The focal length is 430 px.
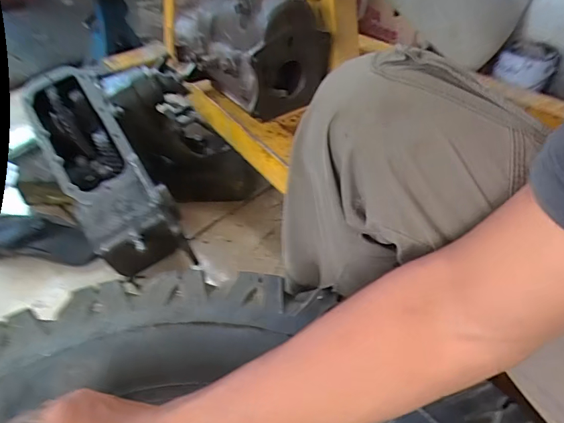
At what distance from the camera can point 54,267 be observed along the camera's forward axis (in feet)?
2.417

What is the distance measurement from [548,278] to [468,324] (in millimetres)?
57

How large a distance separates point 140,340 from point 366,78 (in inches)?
13.39

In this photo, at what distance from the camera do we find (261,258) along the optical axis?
0.805 meters

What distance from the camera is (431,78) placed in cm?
28.3

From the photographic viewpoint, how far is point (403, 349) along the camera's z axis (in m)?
0.264

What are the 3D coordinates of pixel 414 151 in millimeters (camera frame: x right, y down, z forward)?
(85, -39, 276)

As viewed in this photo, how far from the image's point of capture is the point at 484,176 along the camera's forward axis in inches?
10.78

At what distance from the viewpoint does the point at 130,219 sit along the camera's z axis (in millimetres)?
670

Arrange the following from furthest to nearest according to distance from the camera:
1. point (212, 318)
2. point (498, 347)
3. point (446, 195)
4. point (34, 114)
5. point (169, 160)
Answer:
1. point (169, 160)
2. point (34, 114)
3. point (212, 318)
4. point (446, 195)
5. point (498, 347)

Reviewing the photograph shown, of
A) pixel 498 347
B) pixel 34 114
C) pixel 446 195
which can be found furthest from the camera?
pixel 34 114

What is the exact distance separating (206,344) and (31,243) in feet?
1.581

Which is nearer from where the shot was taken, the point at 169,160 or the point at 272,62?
the point at 272,62

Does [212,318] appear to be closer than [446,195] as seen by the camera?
No

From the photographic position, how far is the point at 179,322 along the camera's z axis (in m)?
0.461

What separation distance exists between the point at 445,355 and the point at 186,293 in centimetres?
32.5

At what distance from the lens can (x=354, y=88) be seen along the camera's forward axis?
0.296m

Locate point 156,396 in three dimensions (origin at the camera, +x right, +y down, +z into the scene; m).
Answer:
(-0.126, 0.186, 0.430)

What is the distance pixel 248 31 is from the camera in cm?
74.4

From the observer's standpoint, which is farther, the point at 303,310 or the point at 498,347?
the point at 303,310

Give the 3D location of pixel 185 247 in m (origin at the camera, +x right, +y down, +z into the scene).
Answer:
(-0.161, 0.061, 0.713)

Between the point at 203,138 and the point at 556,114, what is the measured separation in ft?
2.345

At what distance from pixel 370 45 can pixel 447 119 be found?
88.0 cm
